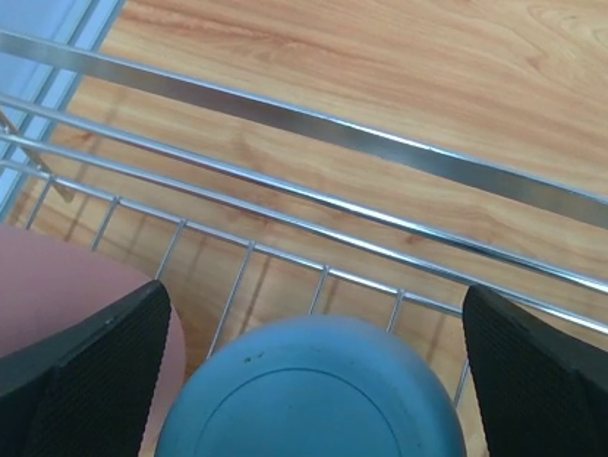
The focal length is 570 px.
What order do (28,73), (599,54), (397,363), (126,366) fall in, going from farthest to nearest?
(28,73)
(599,54)
(126,366)
(397,363)

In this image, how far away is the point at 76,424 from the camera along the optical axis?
99 millimetres

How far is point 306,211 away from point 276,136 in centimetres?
3.8

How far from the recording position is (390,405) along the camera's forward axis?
0.322ft

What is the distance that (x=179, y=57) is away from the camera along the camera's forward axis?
27.7cm

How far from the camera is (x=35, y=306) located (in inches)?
4.98

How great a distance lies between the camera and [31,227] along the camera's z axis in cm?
26.1

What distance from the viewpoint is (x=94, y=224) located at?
257 mm

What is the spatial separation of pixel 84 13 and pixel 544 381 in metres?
0.315

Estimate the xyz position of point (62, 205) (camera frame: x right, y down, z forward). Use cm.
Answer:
(-11.0, -1.0, 26.2)

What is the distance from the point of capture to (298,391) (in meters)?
0.100

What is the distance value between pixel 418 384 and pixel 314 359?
0.063 ft

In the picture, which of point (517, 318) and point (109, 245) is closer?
point (517, 318)

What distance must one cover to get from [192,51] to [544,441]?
237 millimetres

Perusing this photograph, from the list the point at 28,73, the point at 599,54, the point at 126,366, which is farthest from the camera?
the point at 28,73

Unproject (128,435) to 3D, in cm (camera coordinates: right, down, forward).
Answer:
(-3.8, 4.5, 12.5)

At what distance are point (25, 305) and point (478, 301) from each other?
105mm

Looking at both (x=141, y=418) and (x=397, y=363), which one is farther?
(x=141, y=418)

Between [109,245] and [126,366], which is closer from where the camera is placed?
[126,366]

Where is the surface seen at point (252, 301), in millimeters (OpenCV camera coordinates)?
(-21, 30, 240)

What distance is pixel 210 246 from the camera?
24.9 centimetres

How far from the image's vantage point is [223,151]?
0.858ft
